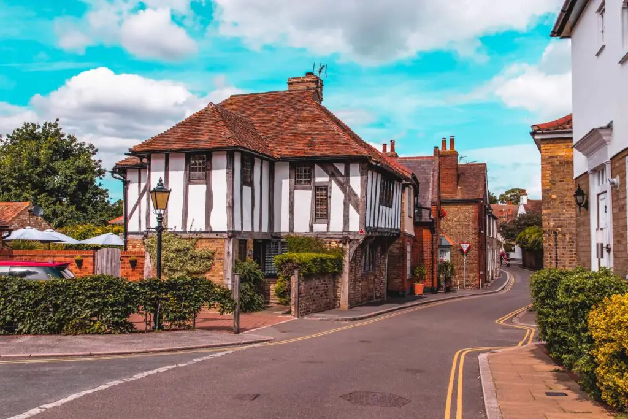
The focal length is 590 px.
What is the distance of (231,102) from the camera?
28.9m

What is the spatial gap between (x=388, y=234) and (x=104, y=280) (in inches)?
604

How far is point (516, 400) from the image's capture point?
8664mm

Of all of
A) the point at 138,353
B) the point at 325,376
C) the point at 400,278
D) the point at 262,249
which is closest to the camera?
the point at 325,376

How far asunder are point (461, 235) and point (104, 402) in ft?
129

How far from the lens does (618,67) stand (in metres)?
11.3

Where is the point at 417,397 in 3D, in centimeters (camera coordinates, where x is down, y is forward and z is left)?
(292, 922, -161)

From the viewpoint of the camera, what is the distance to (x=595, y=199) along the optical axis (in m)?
13.1

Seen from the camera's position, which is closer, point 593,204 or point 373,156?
point 593,204

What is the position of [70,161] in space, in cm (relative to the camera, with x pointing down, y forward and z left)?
(-356, 4362, 1791)

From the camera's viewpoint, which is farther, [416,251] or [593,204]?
[416,251]

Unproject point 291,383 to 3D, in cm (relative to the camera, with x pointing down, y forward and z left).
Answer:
(288, 983, 37)

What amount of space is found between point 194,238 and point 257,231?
2620 mm

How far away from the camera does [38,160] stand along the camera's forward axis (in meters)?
42.6

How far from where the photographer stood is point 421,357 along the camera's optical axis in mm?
13312

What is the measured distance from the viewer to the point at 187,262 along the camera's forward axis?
2136cm

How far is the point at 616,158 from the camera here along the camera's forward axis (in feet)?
37.3

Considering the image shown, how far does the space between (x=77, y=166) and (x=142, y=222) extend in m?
22.8

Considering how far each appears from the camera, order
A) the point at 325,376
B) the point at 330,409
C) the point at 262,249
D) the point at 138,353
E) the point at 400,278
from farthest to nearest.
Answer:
the point at 400,278 > the point at 262,249 > the point at 138,353 > the point at 325,376 > the point at 330,409

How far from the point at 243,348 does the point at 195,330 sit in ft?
8.02

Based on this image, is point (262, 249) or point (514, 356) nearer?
point (514, 356)

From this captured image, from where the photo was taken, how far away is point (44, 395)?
331 inches

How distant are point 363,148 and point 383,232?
13.1 ft
